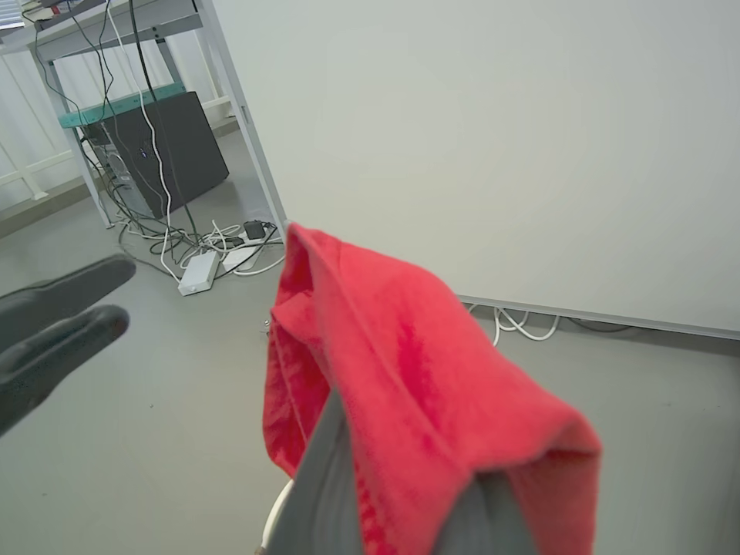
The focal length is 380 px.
how far between point (218, 319) and point (42, 350)
[A] 260 mm
[B] 991 mm
[C] 406 mm
[D] 634 mm
Answer: B
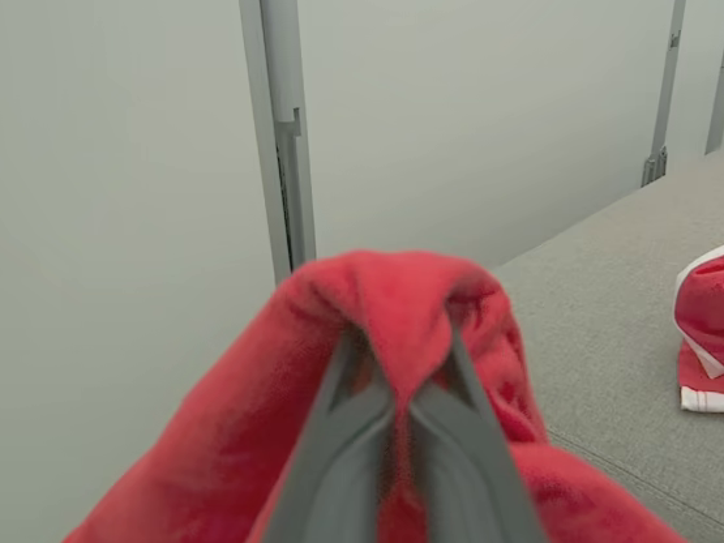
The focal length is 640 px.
how far between point (506, 216) and point (354, 340)
[A] 1100 mm
[B] 5629 mm
[C] 3267 mm
[D] 1895 mm
Answer: A
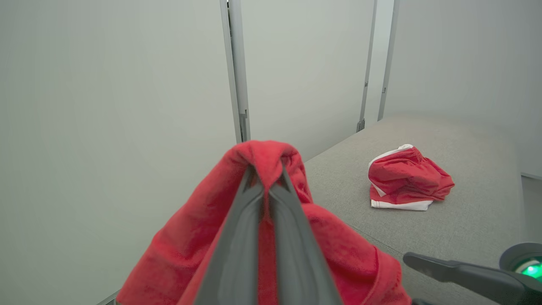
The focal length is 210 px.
how far between point (368, 31) and point (117, 169)
[A] 791 mm
[B] 1450 mm
[C] 432 mm
[D] 236 mm
Answer: B
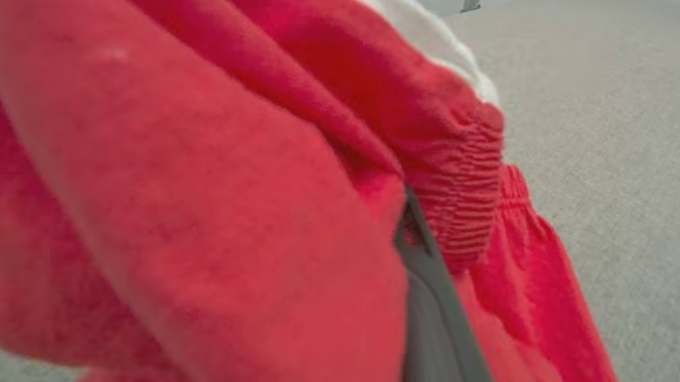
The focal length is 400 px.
how far between point (487, 38) and point (646, 331)
[A] 73 mm
[B] 340 mm
[C] 34 mm
[D] 157 mm
Answer: B
